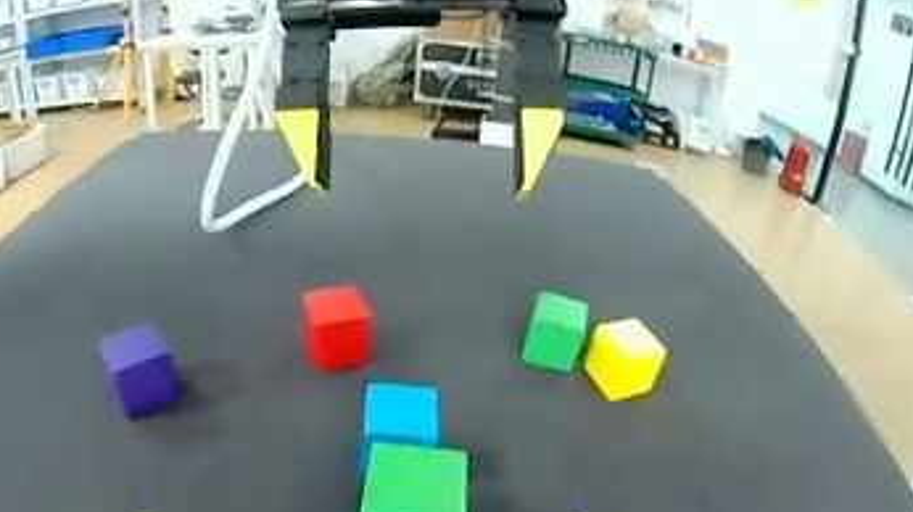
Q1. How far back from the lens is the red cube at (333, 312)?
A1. 28.4 centimetres.

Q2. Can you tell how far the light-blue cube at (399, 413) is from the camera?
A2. 22.7 centimetres.

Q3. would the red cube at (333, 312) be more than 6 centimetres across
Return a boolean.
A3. False

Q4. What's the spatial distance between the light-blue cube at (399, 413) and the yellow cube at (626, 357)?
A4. 13.0 centimetres.

